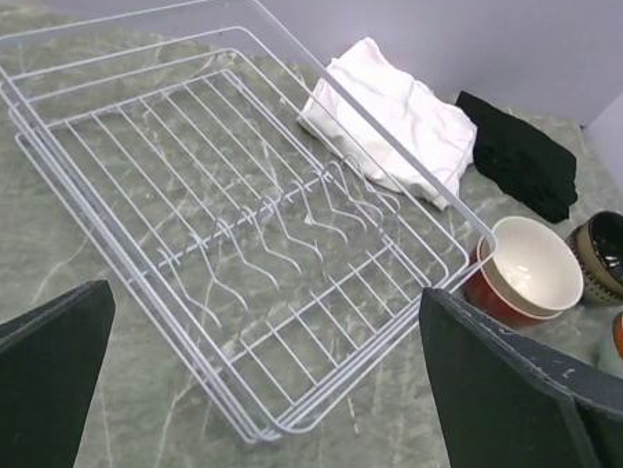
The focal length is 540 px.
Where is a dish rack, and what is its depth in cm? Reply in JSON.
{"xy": [280, 269], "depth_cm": 55.8}
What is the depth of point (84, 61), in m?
0.629
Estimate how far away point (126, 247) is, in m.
0.510
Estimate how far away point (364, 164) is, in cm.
67.6
